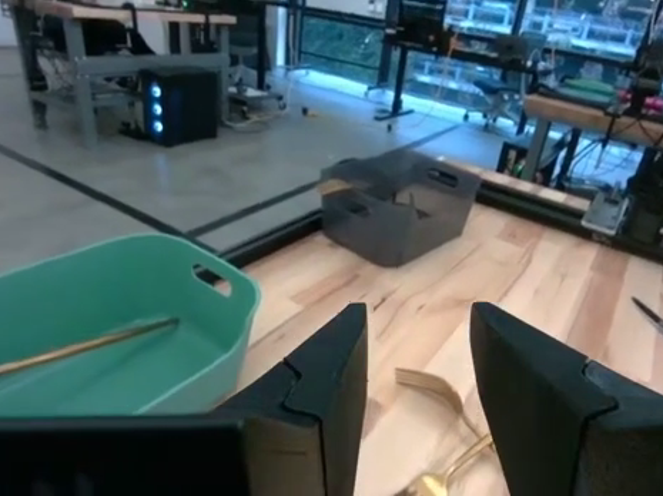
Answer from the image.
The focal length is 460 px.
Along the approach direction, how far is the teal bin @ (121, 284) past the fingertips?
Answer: 24.6 centimeters
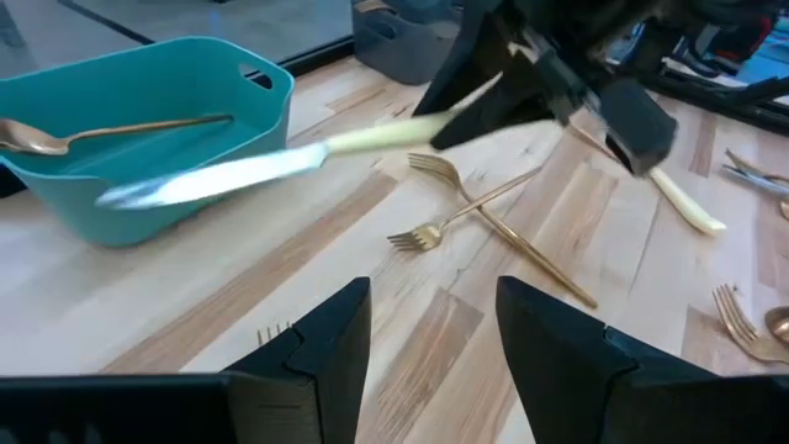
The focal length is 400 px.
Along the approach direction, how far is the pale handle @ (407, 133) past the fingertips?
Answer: 14.4 centimeters
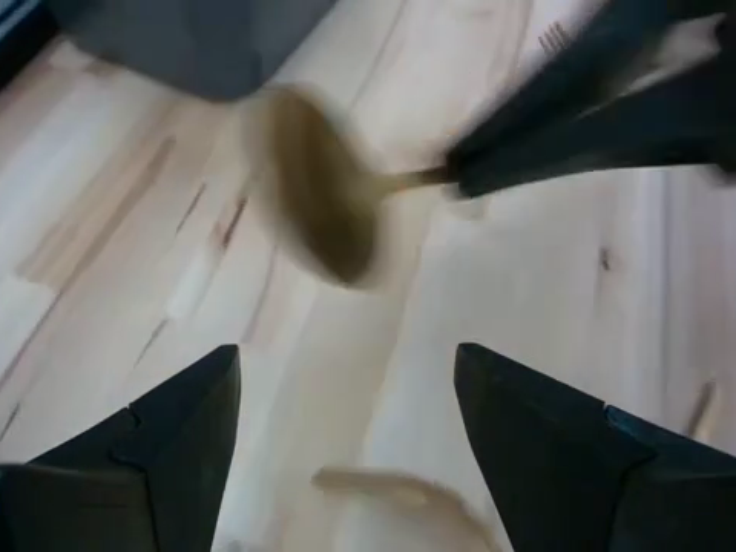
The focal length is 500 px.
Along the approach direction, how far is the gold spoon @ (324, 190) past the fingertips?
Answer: 2.9 centimeters
